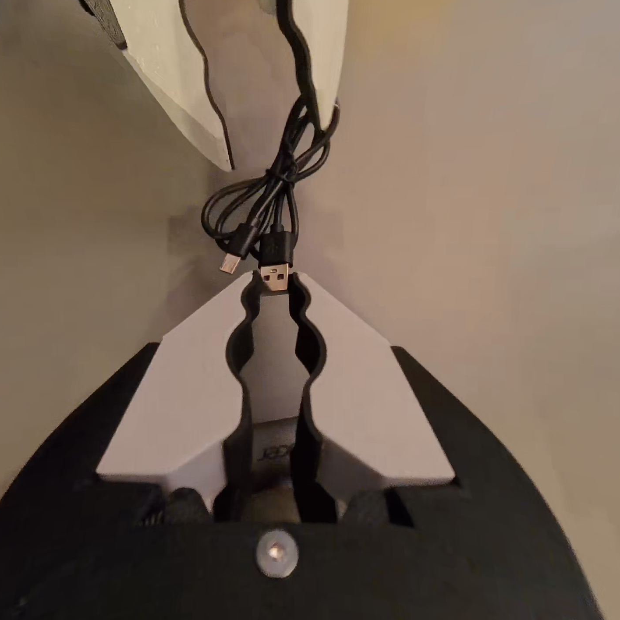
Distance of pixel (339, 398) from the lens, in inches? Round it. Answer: Pixel (339, 398) sits about 3 inches away.
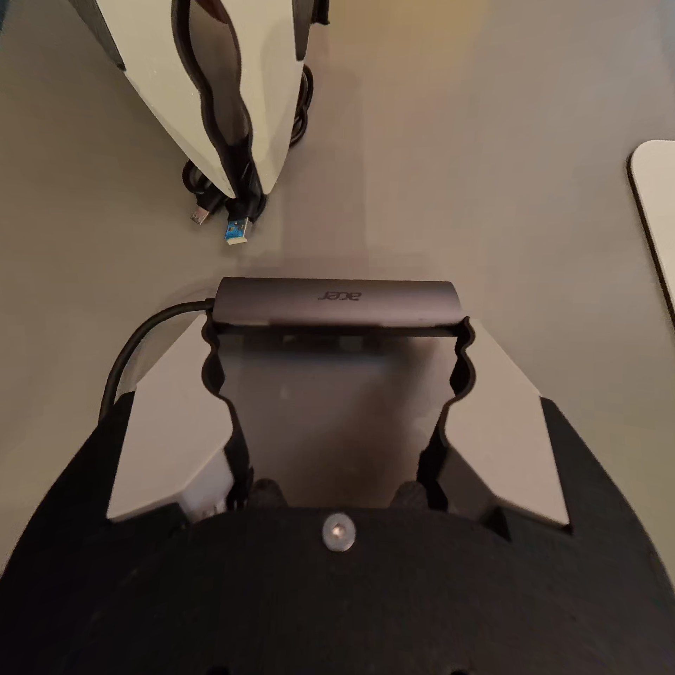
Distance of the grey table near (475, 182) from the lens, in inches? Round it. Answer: The grey table near (475, 182) sits about 7 inches away.
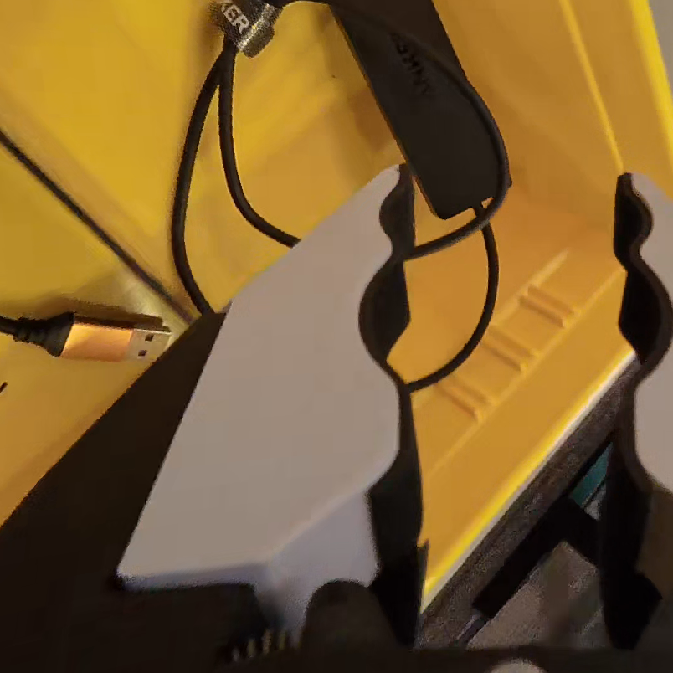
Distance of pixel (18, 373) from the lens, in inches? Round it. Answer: Pixel (18, 373) sits about 9 inches away.
